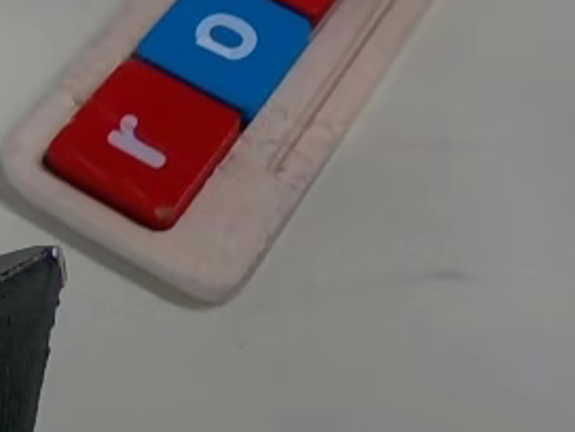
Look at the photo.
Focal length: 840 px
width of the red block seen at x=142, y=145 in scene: 0.031 metres
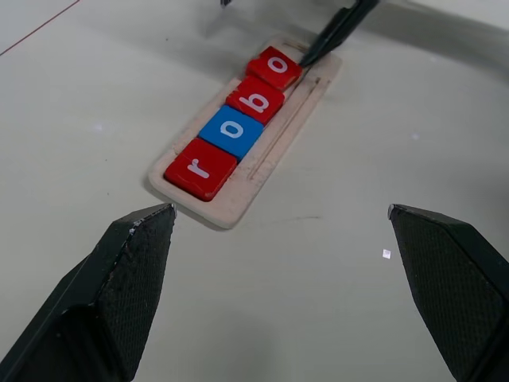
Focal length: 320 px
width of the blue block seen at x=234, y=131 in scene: 0.030 metres
